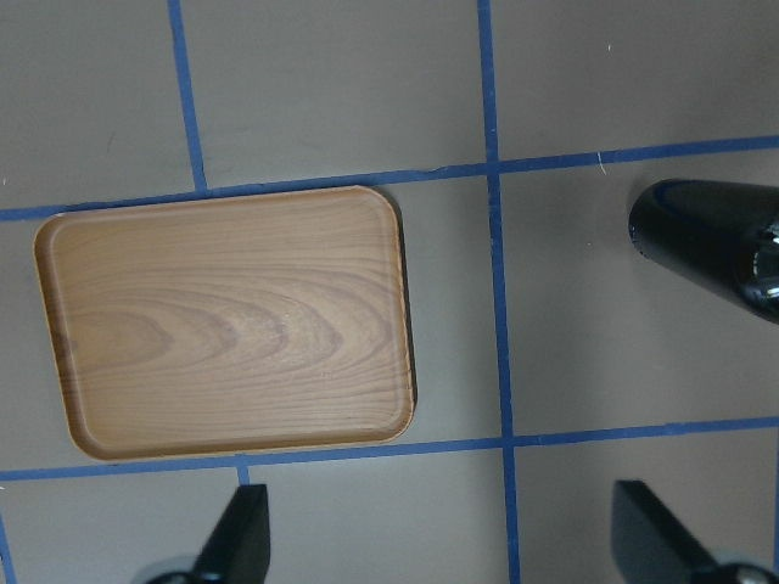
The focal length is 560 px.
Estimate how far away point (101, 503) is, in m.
0.528
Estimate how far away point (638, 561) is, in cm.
13.1
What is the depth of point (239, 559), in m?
0.120
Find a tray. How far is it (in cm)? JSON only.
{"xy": [225, 325], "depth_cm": 49.1}
